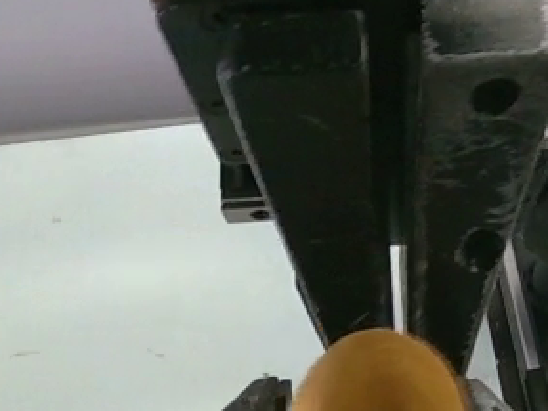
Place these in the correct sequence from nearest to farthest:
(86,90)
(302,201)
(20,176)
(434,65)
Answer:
(434,65) < (302,201) < (20,176) < (86,90)

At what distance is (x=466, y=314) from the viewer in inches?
5.66

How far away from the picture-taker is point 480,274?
139 mm

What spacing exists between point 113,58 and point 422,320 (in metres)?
0.710

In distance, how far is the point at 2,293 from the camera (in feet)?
2.253

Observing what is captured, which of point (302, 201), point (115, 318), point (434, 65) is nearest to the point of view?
point (434, 65)

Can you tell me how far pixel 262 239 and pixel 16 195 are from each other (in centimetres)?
25.0

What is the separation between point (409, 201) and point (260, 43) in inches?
1.54

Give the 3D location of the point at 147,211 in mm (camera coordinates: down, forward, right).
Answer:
(7, 721, -115)

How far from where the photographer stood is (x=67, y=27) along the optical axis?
781mm

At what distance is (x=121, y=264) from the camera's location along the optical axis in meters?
0.687

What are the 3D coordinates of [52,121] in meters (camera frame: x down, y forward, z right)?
(-0.088, 0.870, -0.238)

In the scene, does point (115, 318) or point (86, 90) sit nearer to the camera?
point (115, 318)

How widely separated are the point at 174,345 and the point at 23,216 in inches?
8.44

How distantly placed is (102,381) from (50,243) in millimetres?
159

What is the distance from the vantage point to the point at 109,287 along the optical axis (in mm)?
673

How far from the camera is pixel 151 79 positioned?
83.0cm

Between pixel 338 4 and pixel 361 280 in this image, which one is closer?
pixel 338 4

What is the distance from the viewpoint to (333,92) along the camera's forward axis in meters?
0.115

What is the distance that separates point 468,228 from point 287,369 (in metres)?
0.479

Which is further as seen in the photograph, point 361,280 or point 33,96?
point 33,96

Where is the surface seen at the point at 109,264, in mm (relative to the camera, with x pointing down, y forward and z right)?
(55, 689, -144)

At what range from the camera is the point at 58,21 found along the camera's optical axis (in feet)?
2.545
